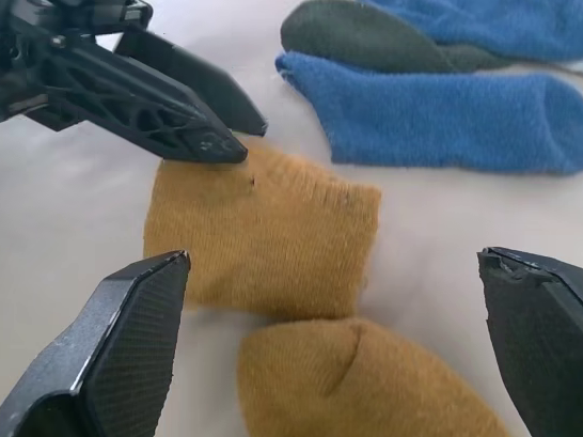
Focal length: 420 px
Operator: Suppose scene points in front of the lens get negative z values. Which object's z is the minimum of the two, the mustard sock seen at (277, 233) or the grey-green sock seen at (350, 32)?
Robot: the grey-green sock
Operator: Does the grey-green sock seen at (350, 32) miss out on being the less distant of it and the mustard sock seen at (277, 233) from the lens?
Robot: yes
